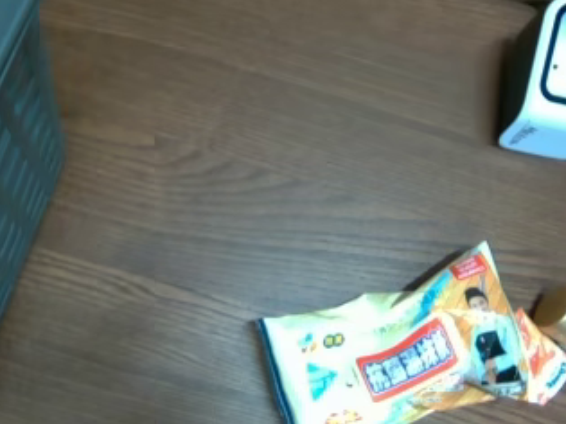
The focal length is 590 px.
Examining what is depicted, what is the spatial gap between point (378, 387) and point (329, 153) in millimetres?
214

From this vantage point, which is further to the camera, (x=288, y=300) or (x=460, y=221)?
(x=460, y=221)

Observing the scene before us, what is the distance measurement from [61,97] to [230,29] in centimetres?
16.7

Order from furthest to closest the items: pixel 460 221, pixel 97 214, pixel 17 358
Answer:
pixel 460 221 → pixel 97 214 → pixel 17 358

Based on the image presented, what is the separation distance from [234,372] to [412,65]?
338mm

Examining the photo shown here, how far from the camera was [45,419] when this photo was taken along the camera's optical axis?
0.449 metres

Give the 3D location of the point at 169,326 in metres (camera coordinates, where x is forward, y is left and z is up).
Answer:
(0.483, 0.095, -0.096)

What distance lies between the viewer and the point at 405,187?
0.549 m

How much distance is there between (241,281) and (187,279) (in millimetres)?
46

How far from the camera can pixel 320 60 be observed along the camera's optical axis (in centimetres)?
56.8

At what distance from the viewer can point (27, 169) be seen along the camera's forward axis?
37.6 cm

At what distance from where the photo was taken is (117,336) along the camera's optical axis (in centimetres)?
47.4

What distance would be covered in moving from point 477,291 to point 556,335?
0.083 meters

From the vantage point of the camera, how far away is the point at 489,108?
0.584m

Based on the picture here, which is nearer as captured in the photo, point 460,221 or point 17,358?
point 17,358

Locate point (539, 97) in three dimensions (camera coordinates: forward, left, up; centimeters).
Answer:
(51.9, -22.3, 9.8)

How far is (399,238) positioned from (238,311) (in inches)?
6.39

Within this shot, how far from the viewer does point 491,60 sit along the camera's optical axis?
0.597m

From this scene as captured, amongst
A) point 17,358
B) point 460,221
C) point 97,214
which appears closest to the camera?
point 17,358

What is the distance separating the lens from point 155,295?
1.598 ft

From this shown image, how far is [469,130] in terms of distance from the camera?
574mm

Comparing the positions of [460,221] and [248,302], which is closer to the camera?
[248,302]

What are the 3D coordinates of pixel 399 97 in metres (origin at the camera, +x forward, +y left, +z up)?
(0.571, -0.112, 0.108)
